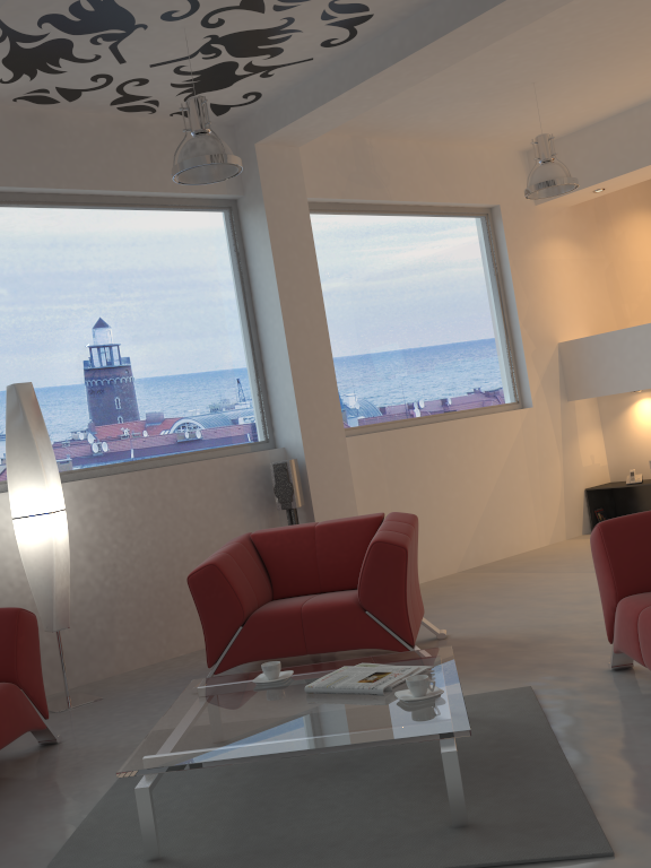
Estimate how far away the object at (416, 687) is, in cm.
340.4
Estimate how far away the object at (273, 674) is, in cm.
399.4
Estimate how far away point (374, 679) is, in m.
3.692
